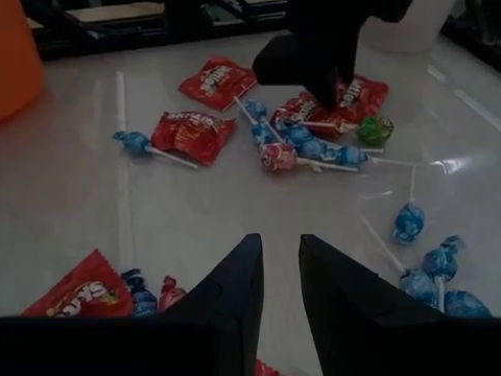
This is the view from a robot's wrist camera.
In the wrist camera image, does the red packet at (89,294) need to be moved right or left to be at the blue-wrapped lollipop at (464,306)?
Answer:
right
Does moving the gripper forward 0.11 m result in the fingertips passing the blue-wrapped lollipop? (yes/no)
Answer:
yes
